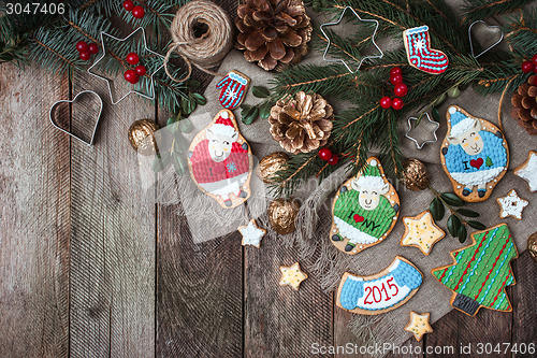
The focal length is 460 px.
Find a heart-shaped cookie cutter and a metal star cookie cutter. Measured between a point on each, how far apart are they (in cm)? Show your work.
Heart-shaped cookie cutter: pixel (72, 101), depth ~ 55.7 cm
Metal star cookie cutter: pixel (111, 81), depth ~ 55.7 cm
Difference across the image ~ 5.3 cm
Depth difference = 55.7 - 55.7 = 0.0 cm
Total distance = sqrt(difference across the image**2 + depth difference**2) = sqrt(5.3**2 + 0.0**2) = 5.3 cm
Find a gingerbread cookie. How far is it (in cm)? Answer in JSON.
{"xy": [364, 210], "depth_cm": 52.7}
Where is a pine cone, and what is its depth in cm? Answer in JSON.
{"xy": [301, 122], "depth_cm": 47.8}
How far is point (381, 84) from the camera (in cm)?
48.8
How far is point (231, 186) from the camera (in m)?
0.541
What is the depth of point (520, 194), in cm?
52.8
